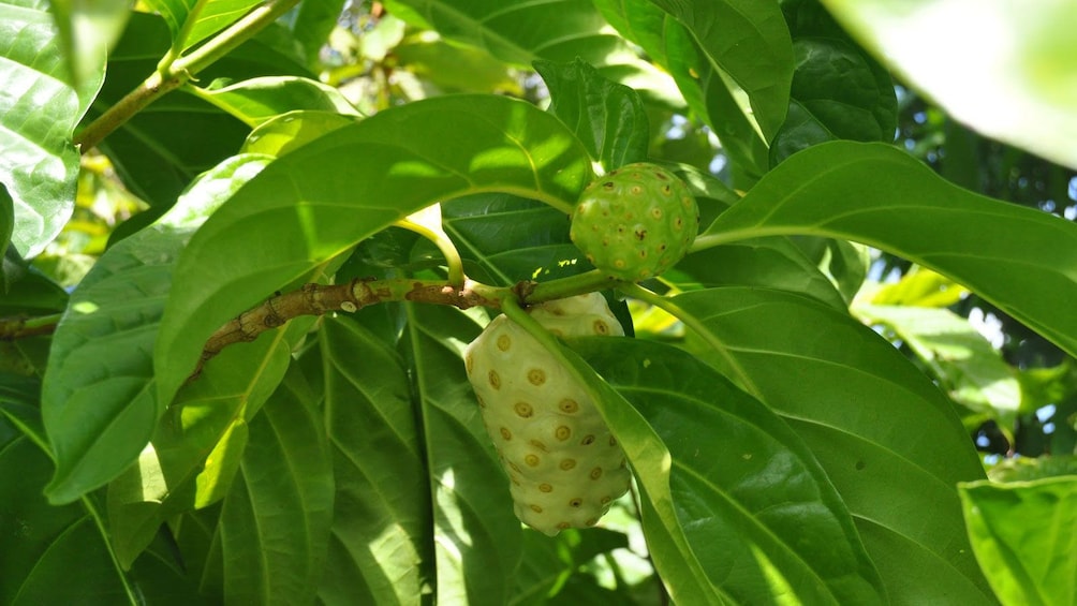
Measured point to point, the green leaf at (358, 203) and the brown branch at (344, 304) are 8.6 cm apart.
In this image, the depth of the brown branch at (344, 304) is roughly 68.8 cm.
